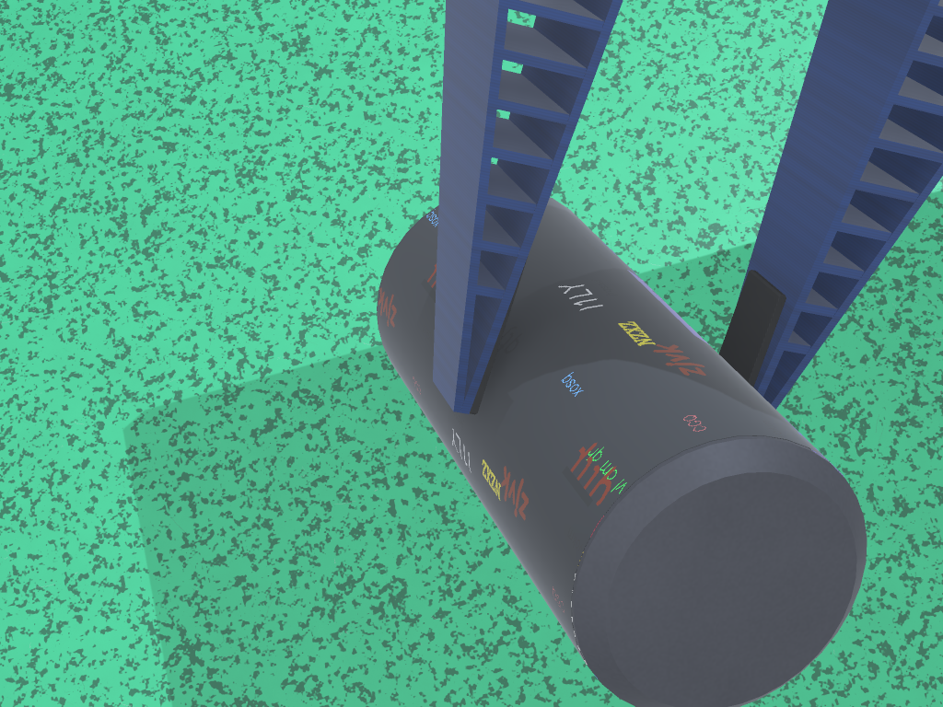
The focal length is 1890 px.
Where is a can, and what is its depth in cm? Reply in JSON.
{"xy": [638, 477], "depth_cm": 30.2}
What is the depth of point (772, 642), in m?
0.32
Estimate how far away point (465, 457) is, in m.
0.36
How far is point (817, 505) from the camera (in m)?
0.31
